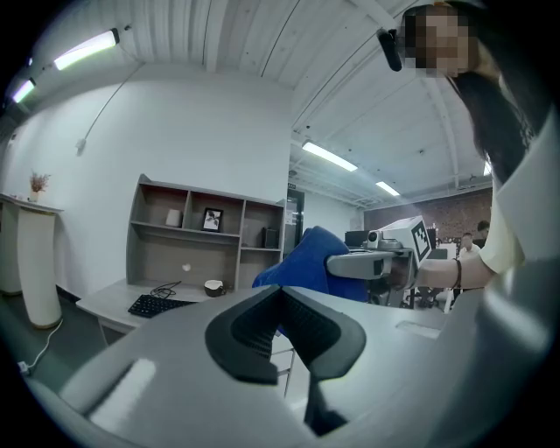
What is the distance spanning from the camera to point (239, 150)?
918 mm

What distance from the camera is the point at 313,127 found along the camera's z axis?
6.261ft

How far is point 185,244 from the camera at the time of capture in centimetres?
70.1

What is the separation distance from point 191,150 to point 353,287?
1134 millimetres

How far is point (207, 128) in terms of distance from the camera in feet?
2.73

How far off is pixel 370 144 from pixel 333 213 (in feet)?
9.33

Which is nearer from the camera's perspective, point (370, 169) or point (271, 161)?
point (271, 161)

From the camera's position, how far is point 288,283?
14.8 centimetres

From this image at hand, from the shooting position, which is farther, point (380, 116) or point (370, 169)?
point (370, 169)

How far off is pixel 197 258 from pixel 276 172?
850mm

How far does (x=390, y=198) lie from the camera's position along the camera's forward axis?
399.4 cm

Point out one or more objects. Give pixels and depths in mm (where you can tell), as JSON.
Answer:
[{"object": "keyboard", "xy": [157, 304]}, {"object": "cloth", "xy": [301, 262], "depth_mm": 162}]

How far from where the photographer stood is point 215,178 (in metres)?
0.83

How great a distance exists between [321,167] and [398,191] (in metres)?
2.50

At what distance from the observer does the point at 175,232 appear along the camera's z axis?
0.67 meters

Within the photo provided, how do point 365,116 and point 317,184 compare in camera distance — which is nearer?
point 365,116

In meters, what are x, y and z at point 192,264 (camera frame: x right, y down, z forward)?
(-0.531, 0.263, 0.708)

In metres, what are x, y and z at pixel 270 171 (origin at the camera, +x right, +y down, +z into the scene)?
(-0.066, -0.408, 1.007)
